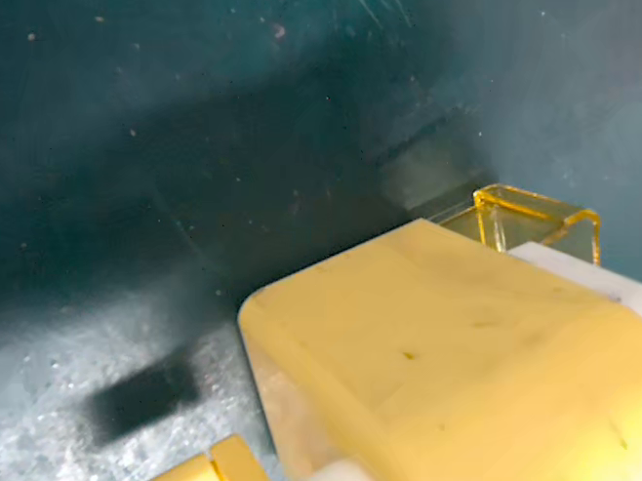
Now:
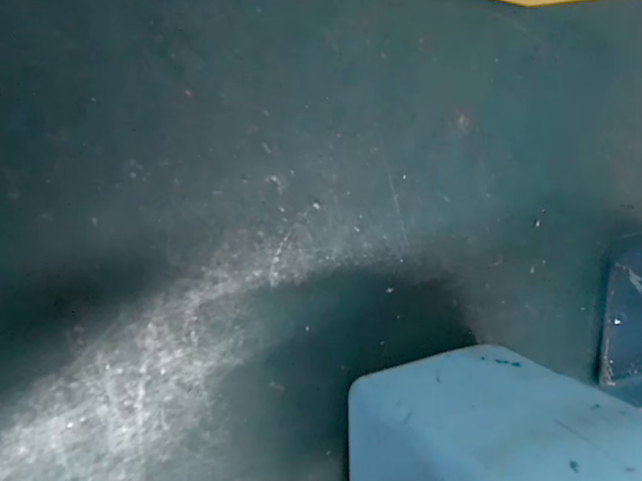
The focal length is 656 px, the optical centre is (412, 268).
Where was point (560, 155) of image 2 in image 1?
hidden
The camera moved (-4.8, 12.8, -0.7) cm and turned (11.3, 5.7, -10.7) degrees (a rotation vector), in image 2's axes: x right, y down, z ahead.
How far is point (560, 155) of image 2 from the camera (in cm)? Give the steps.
In image 1: hidden, so can't triangulate
Depth by eye ≈ 19.3 cm
